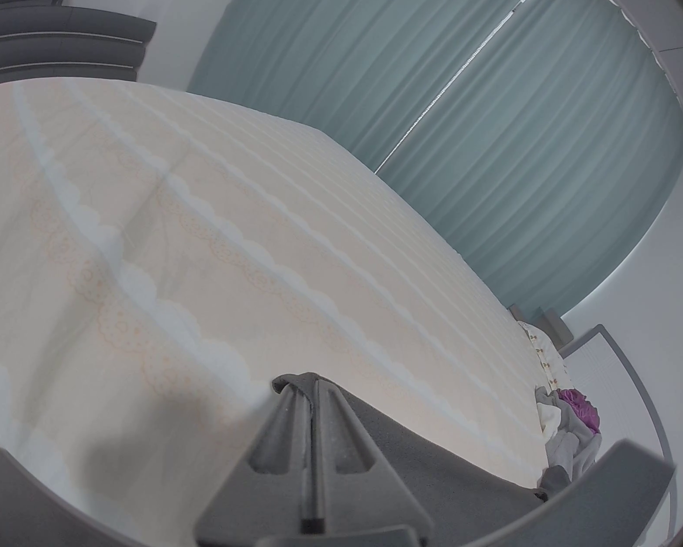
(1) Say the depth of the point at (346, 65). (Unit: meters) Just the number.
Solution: 1.085
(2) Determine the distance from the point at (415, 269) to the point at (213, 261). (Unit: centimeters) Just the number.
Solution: 33.1
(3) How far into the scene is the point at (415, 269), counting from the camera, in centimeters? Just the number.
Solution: 38.4
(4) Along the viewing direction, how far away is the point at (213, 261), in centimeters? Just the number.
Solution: 12.3
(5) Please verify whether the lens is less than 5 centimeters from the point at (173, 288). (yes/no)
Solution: no
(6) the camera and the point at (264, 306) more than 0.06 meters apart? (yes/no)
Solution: yes
